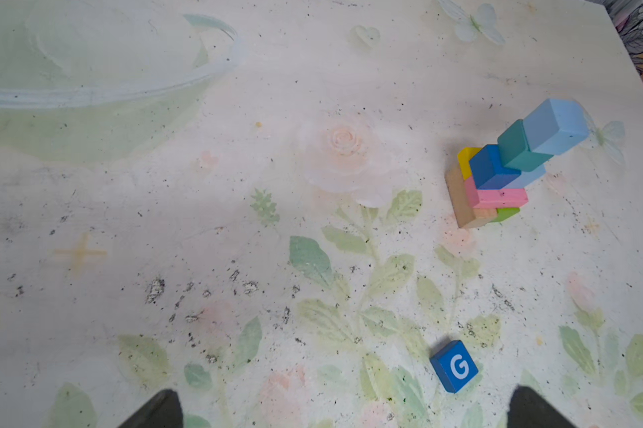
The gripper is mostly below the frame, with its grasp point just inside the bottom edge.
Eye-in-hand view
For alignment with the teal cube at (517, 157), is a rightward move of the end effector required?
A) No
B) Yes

B)

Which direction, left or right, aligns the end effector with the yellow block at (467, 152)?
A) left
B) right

B)

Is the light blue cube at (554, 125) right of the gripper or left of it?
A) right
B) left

A)

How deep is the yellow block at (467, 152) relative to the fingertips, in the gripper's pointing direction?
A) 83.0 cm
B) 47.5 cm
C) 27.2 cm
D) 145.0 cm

C)

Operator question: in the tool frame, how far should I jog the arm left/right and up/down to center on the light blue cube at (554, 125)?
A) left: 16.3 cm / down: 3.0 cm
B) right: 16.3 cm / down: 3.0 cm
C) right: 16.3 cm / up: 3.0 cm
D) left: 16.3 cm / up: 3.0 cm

C)

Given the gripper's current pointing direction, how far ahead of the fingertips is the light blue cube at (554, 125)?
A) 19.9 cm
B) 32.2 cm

A)

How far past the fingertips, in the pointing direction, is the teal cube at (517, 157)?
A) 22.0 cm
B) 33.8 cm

A)

